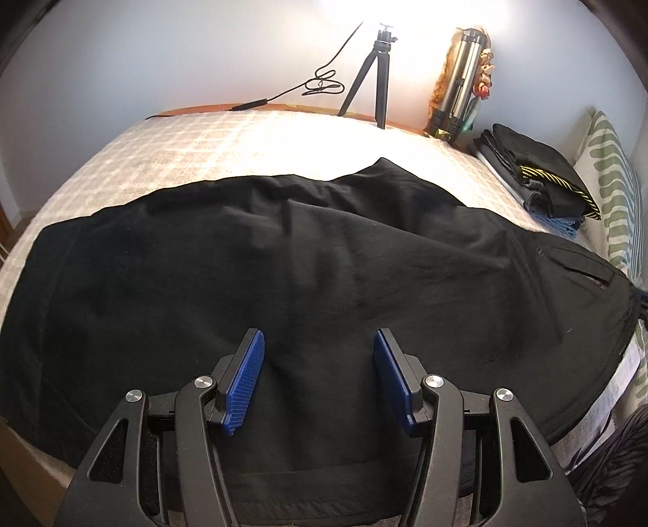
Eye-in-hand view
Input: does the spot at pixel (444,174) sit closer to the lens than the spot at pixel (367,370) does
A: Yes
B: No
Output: B
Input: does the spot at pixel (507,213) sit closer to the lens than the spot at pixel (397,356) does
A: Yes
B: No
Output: B
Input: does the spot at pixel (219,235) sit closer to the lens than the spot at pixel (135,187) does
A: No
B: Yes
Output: B
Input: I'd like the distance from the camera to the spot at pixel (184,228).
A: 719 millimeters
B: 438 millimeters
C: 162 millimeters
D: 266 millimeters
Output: C
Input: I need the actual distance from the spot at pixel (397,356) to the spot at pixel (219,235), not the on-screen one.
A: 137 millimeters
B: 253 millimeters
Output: A
